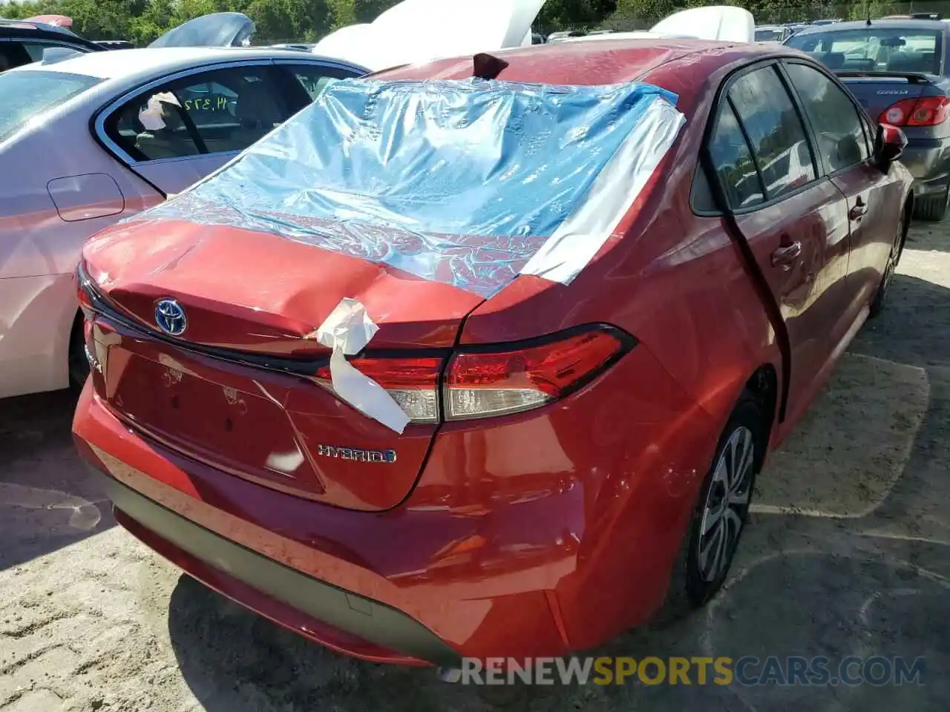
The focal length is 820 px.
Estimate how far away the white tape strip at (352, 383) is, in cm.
166.5
